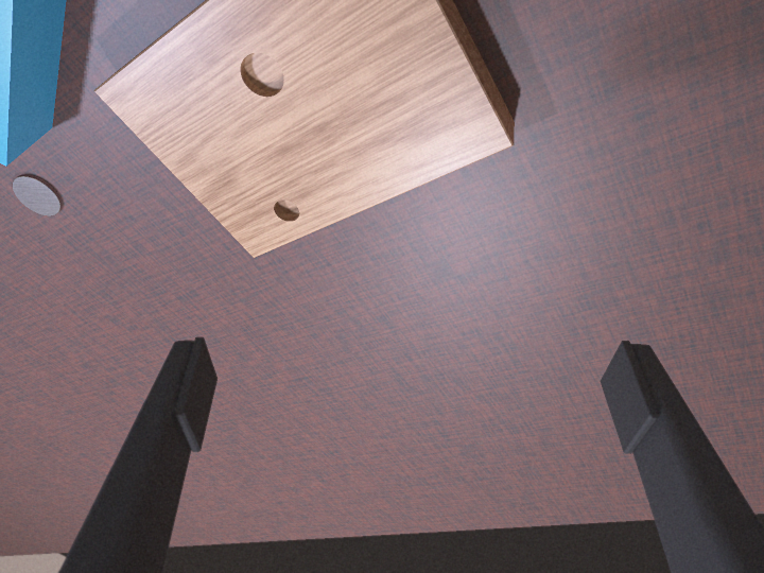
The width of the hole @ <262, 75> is 1.4 centimetres.
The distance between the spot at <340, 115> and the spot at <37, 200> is 16.2 centimetres.
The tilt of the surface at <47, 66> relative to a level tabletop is 90 degrees.
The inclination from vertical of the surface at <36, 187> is 89 degrees.
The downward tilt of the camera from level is 44 degrees.
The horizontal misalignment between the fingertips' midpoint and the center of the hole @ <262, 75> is 6.7 centimetres.
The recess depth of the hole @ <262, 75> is 0.4 centimetres.
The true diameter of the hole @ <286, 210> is 1.0 centimetres.
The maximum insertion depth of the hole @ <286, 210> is 0.5 centimetres.
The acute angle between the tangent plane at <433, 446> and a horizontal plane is 0 degrees.
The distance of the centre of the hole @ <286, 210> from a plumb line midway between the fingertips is 6.5 centimetres.
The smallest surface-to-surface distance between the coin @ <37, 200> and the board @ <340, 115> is 7.4 centimetres.
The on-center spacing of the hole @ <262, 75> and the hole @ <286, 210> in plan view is 5.3 centimetres.
